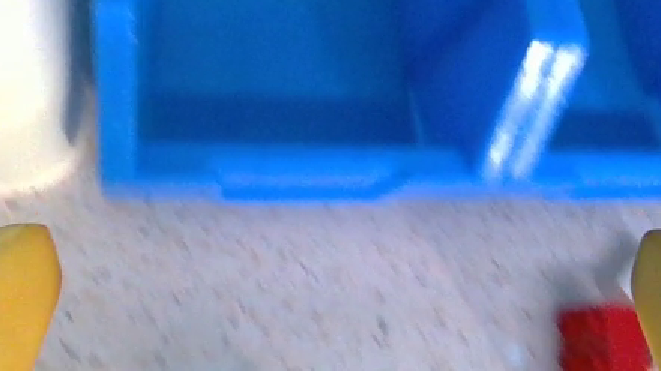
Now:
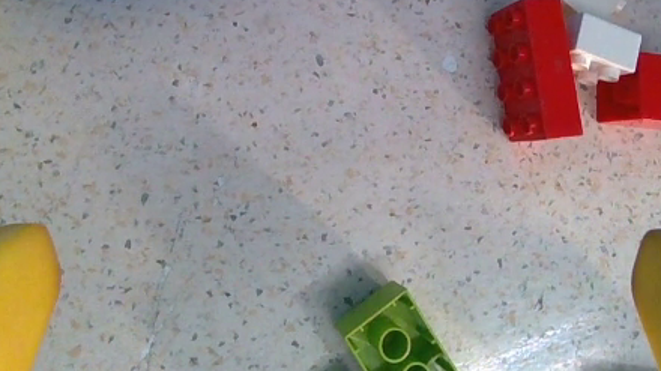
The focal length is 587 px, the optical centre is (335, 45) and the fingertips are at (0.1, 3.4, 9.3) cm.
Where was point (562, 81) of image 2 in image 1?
out of view
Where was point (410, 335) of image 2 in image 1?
out of view
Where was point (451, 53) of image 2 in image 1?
[517, 345]
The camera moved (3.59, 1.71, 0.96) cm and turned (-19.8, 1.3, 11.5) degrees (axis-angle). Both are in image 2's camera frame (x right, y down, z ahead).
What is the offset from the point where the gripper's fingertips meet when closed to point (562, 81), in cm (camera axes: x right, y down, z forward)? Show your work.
Same point in image 1: out of view, so can't triangulate
Estimated depth: about 25.7 cm
Right of the camera = (x - centre x) * depth / focal length = (562 - 335) * 25.7 / 587 = 9.9 cm
Down from the camera = (y - centre y) * depth / focal length = (81 - 45) * 25.7 / 587 = 1.6 cm
From the fingertips = (right, down, depth) - fingertips = (9.9, 1.6, 25.7) - (0.1, 3.4, 9.3) = (9.8, -1.8, 16.4) cm
Between the fingers? no
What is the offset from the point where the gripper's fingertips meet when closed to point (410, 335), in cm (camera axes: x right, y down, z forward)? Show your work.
Same point in image 1: out of view, so can't triangulate
Estimated depth: about 22.7 cm
Right of the camera = (x - centre x) * depth / focal length = (410 - 335) * 22.7 / 587 = 2.9 cm
Down from the camera = (y - centre y) * depth / focal length = (335 - 45) * 22.7 / 587 = 11.2 cm
From the fingertips = (right, down, depth) - fingertips = (2.9, 11.2, 22.7) - (0.1, 3.4, 9.3) = (2.8, 7.8, 13.4) cm
Between the fingers? no
